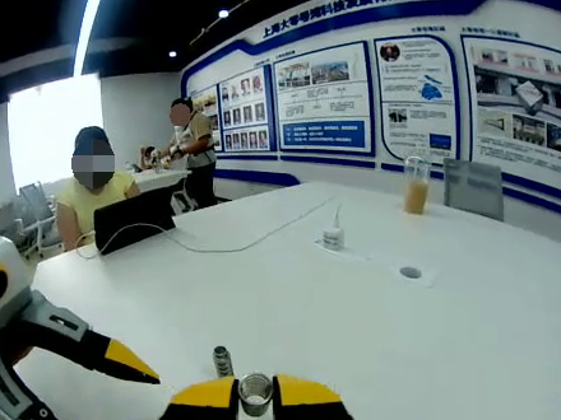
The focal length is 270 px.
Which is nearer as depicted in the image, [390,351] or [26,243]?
[390,351]

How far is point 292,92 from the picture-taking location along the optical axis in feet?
8.712

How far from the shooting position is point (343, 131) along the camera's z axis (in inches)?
93.47

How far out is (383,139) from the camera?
6.949 ft

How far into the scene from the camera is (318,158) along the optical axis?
2.676 meters

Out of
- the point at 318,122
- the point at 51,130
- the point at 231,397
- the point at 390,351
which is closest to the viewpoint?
the point at 231,397

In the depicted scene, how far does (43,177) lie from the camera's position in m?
2.994

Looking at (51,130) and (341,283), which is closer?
(341,283)

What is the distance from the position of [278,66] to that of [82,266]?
2823mm

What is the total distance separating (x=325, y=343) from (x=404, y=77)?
85.79 inches

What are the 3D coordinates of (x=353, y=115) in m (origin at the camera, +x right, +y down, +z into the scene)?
(0.661, -0.865, 2.250)

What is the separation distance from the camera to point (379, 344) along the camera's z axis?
26.7 centimetres

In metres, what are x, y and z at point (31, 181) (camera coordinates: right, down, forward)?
(-3.841, -0.659, 2.838)

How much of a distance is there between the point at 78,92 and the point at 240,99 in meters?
2.749

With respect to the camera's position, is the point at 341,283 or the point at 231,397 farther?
the point at 341,283

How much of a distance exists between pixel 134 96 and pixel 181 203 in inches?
112.67

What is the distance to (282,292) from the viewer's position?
386 millimetres

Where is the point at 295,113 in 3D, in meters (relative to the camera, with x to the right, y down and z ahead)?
(0.167, -1.026, 2.722)

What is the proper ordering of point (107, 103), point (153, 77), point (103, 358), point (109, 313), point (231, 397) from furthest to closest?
point (153, 77) → point (107, 103) → point (109, 313) → point (103, 358) → point (231, 397)

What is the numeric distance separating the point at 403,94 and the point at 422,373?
215.6cm

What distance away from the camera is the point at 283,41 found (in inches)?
99.37

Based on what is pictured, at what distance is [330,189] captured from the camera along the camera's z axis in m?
1.106

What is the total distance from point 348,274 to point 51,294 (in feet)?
1.870
